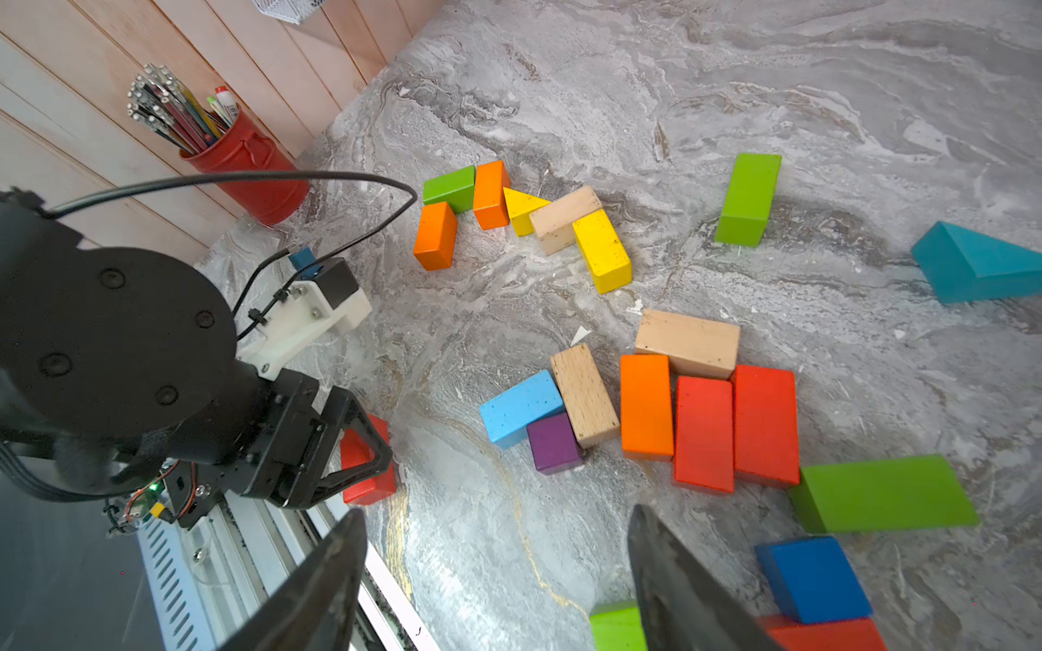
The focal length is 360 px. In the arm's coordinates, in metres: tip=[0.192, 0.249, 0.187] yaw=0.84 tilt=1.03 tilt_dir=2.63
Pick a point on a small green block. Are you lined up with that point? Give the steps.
Small green block: pixel (615, 628)
Where the gripper would land, going straight down: (591, 542)
Error right in the picture: about 0.011 m
Error up in the picture: about -0.037 m
Picture right, in the arm's axes = (cos(yaw), sin(yaw)) = (cos(0.84), sin(0.84)) = (0.667, 0.745)
Picture up, in the arm's axes = (-sin(yaw), cos(yaw)) = (-0.745, 0.667)
Move = error right * picture right + error up * picture up = 0.011 * (0.667, 0.745) + (-0.037) * (-0.745, 0.667) = (0.035, -0.016) m
Target = tip + move = (0.192, 0.249) + (0.035, -0.016) = (0.227, 0.233) m
Distance to move = sqrt(0.035^2 + (-0.016)^2) = 0.038 m
Lined up (within 0.02 m)? 0.038 >= 0.02, so no
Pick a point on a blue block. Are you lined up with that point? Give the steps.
Blue block: pixel (812, 581)
Where the gripper would land, going straight down: (591, 542)
Error right in the picture: about 0.106 m
Error up in the picture: about -0.015 m
Picture right, in the arm's axes = (cos(yaw), sin(yaw)) = (cos(0.84), sin(0.84)) = (0.667, 0.745)
Picture up, in the arm's axes = (-sin(yaw), cos(yaw)) = (-0.745, 0.667)
Move = error right * picture right + error up * picture up = 0.106 * (0.667, 0.745) + (-0.015) * (-0.745, 0.667) = (0.082, 0.069) m
Target = tip + move = (0.192, 0.249) + (0.082, 0.069) = (0.274, 0.318) m
Distance to move = sqrt(0.082^2 + 0.069^2) = 0.107 m
Lined up (within 0.02 m)? 0.107 >= 0.02, so no
